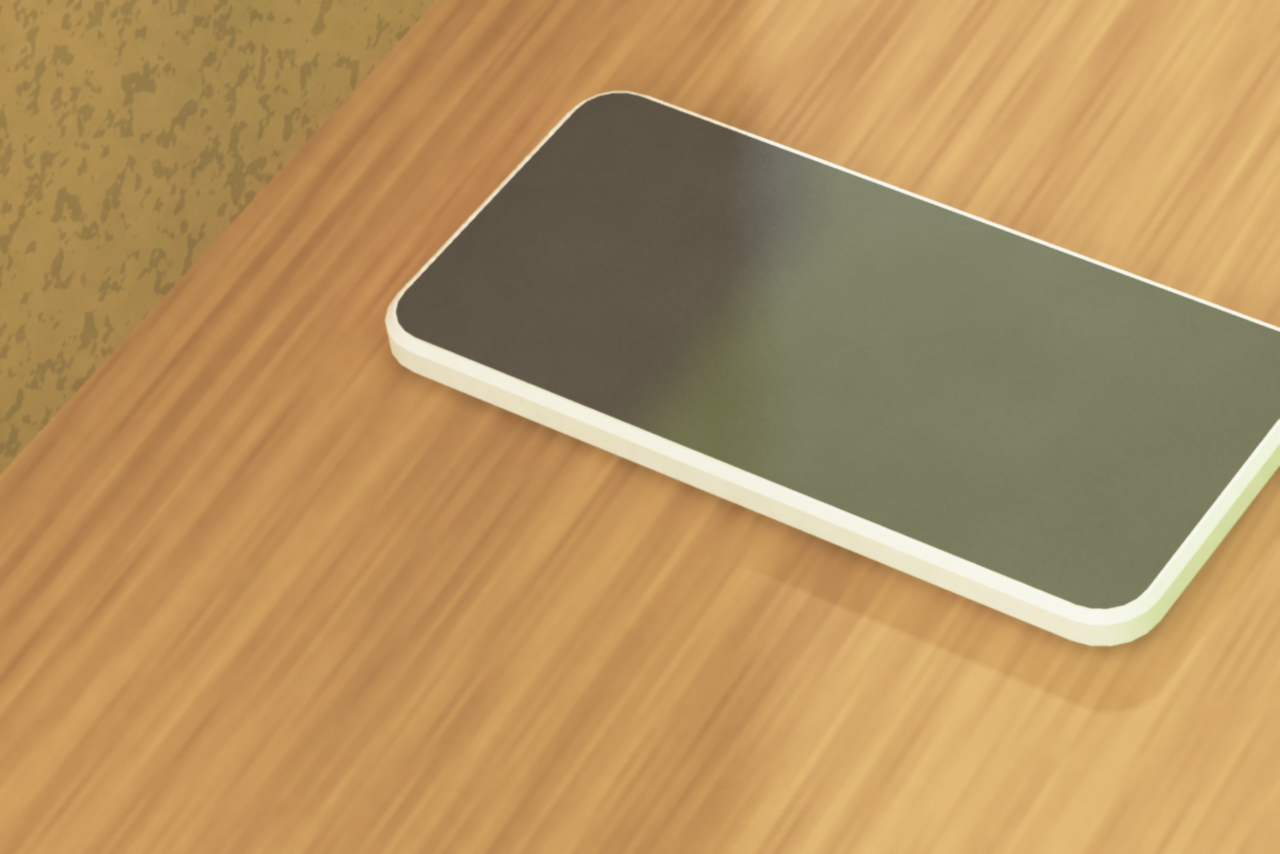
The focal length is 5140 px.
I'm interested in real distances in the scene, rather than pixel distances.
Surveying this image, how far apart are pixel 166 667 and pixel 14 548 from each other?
41 mm

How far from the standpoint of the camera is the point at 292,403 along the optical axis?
2.915 ft

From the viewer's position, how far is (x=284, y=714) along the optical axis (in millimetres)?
838

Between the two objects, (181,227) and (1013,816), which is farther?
(181,227)

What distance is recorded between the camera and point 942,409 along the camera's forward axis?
859 millimetres

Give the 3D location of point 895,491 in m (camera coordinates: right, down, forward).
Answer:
(0.042, 0.011, 0.846)

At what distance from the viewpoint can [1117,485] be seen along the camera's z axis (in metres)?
0.84

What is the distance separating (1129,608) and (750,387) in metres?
0.08

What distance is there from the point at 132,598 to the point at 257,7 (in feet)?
0.38

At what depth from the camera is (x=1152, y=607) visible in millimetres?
825

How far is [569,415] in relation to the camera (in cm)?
87.0

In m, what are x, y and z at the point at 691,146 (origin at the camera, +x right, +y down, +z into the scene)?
(0.009, -0.050, 0.911)

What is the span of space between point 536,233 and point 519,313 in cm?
2.0

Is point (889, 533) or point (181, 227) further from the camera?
point (181, 227)

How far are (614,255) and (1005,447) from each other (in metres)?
0.09

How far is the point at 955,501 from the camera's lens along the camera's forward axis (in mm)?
843

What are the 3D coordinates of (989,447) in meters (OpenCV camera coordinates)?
(0.058, 0.003, 0.851)

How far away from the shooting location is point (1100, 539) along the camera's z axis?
0.83m

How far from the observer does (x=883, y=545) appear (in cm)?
84.1

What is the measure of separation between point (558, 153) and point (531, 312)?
0.04 m
